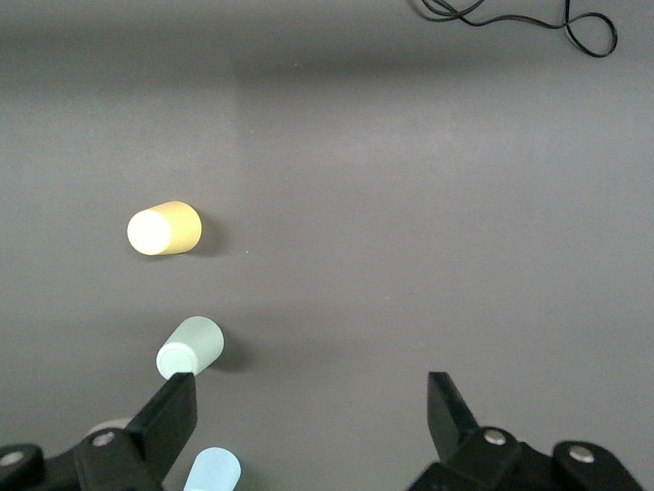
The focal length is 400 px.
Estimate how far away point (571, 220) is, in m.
0.566
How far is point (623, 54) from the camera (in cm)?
53.6
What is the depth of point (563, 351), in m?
0.592
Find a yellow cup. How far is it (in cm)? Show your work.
Position in the image: (169, 227)
Edges: (127, 232), (200, 225)
Apparent size = √((200 - 127)² + (232 - 225)²) = 73 px
True size ≈ 10.0 cm
Distance = focal length · true size / apparent size = 400 · 10.0 / 73 = 54.8 cm
